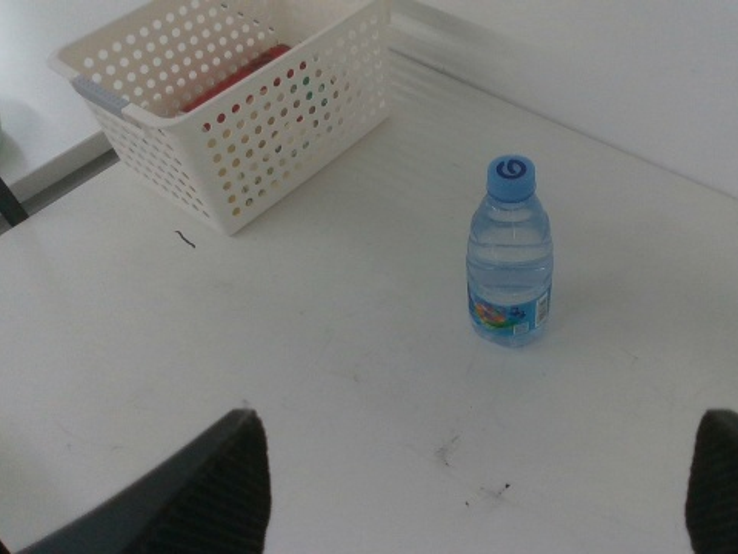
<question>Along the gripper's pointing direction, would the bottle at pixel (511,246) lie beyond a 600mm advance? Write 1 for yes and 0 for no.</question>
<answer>0</answer>
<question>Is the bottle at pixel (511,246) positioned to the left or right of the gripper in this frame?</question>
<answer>right</answer>
